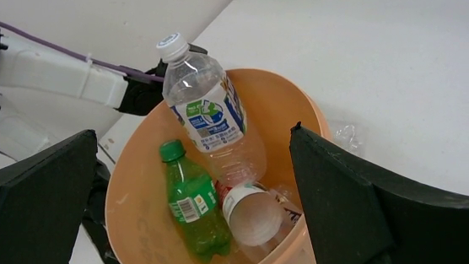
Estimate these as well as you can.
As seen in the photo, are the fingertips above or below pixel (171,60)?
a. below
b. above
a.
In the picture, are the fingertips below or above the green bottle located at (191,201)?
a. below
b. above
b.
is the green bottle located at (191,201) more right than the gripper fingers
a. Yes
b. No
b.
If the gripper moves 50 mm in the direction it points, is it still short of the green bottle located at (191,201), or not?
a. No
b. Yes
b.
